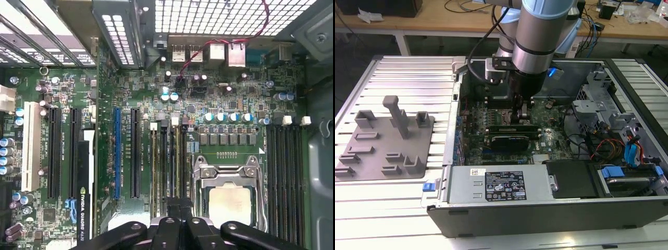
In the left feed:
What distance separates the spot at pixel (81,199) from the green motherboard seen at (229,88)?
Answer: 0.17 m.
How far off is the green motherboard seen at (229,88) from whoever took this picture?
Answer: 0.21 m.
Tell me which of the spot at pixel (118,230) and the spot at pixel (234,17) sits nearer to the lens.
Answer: The spot at pixel (118,230).
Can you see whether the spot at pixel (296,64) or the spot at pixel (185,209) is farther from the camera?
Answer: The spot at pixel (296,64).
